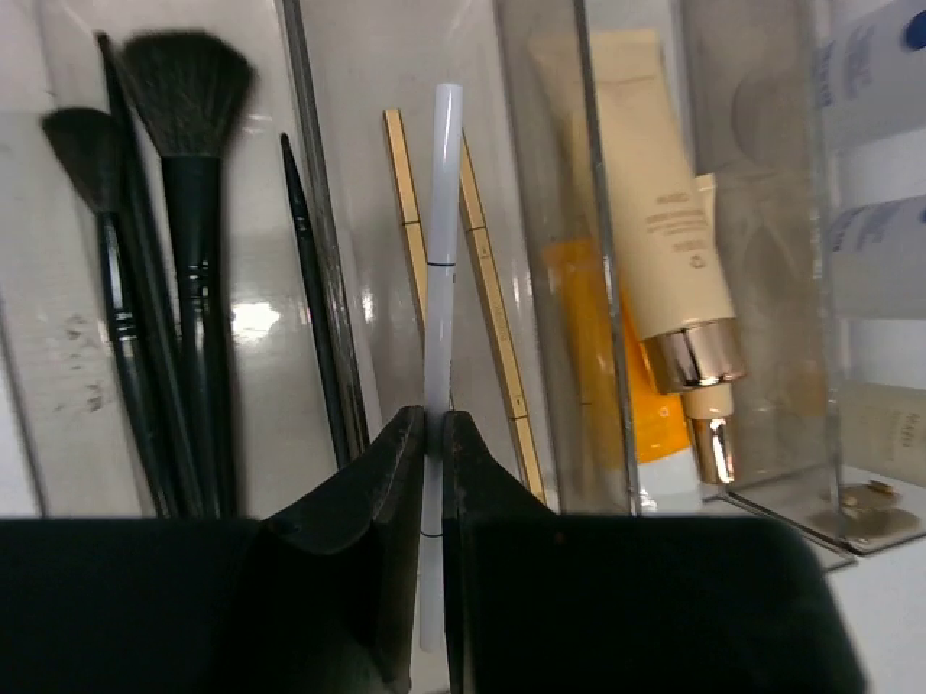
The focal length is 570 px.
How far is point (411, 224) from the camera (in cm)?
20.7
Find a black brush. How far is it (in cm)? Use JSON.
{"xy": [188, 80], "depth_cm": 17.2}
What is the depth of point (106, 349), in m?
0.186
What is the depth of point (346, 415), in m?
0.206
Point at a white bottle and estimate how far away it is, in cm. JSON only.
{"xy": [883, 418], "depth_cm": 21.5}
